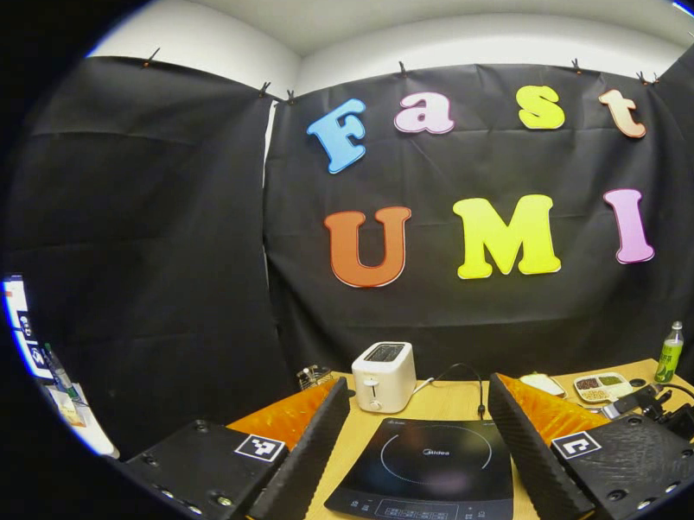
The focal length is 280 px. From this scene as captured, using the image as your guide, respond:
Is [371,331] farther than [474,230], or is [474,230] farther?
[371,331]

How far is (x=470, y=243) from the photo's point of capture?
2.669 ft

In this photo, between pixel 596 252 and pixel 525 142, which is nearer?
pixel 596 252

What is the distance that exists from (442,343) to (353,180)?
720 mm

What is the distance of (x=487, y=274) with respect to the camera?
78.2cm

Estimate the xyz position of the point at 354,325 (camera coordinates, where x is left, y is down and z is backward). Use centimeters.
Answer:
(-2.0, 25.8, -94.5)

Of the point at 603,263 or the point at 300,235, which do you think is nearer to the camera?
the point at 603,263

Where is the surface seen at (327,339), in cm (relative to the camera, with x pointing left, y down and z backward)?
(8.6, 33.5, -99.9)

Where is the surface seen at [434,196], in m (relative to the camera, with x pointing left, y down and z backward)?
(-0.285, -0.245, -0.870)

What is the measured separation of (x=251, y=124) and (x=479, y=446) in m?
1.343

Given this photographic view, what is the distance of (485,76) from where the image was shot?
0.772 m

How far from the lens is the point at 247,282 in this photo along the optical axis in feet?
3.162

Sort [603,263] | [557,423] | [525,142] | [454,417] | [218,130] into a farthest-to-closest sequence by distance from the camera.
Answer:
[218,130] > [525,142] > [603,263] > [454,417] > [557,423]

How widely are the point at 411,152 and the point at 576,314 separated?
858 millimetres

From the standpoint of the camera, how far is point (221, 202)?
0.893 metres

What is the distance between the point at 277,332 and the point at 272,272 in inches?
10.69

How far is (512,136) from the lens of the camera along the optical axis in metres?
0.745

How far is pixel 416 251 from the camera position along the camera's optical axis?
2.897 feet

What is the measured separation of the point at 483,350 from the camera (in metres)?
0.760

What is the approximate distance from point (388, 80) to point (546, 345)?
1.326 metres

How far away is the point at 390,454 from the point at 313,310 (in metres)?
0.676

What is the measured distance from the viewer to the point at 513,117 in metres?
0.739

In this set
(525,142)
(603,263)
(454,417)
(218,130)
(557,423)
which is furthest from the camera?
(218,130)
